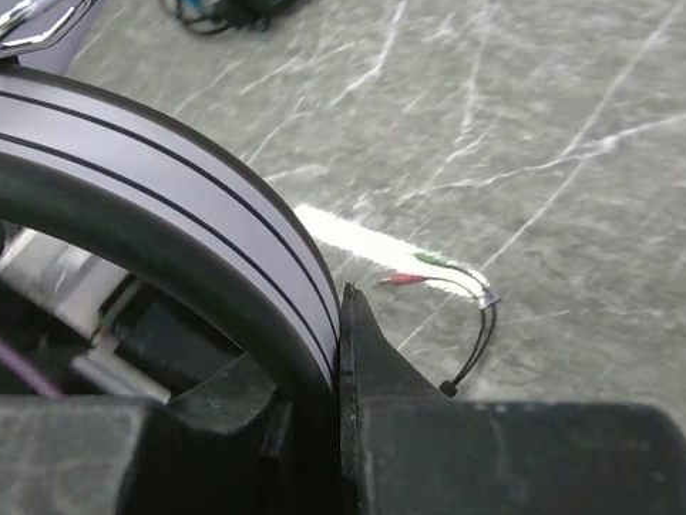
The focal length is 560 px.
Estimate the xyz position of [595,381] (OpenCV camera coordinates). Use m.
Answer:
(0.222, 0.109, 0.490)

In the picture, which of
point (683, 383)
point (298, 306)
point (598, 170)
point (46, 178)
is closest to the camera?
point (46, 178)

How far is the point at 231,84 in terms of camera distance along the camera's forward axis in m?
0.705

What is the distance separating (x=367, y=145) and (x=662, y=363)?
35.7cm

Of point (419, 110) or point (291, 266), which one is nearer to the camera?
point (291, 266)

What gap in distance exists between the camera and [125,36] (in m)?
0.792

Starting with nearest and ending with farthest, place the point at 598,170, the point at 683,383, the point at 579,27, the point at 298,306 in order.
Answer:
the point at 298,306
the point at 683,383
the point at 598,170
the point at 579,27

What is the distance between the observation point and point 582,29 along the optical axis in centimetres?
56.6

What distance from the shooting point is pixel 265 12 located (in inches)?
26.52

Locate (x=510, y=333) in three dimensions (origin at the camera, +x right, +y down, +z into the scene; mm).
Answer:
(156, 71, 524)

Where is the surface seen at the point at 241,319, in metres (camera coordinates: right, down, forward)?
(-0.015, 0.009, 0.081)

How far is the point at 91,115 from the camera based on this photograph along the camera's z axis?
8.4 cm

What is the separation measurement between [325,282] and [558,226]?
1.546ft

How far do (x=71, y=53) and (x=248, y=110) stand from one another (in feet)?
1.117

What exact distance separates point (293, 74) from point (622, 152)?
382 mm

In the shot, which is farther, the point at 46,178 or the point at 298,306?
the point at 298,306

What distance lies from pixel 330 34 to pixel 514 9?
216 mm

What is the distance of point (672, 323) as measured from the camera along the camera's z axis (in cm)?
48.0

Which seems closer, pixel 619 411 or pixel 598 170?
pixel 619 411

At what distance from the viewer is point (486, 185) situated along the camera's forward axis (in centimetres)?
56.3

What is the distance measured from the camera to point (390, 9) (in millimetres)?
650

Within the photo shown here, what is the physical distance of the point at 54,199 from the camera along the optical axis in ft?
0.232

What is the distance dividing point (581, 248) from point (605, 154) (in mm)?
96
